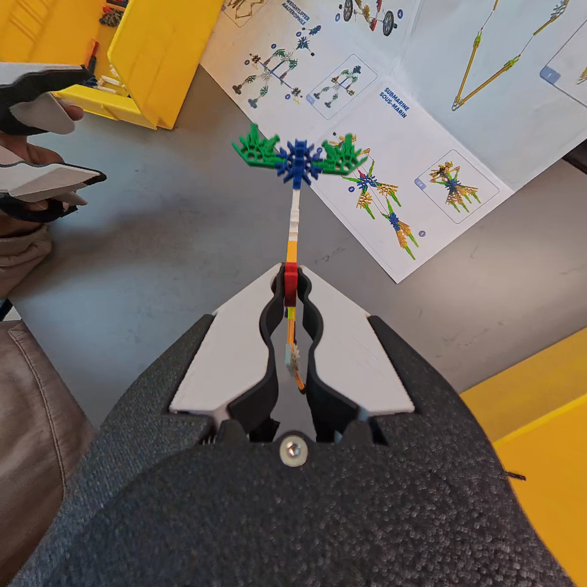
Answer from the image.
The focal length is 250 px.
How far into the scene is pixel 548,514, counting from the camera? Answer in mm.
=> 216 mm
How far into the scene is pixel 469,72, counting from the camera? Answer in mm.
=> 224 mm
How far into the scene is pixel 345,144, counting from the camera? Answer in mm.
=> 148 mm
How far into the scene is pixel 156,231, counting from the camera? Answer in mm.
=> 320 mm
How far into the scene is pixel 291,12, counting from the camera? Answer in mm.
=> 312 mm
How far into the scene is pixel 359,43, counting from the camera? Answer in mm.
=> 287 mm
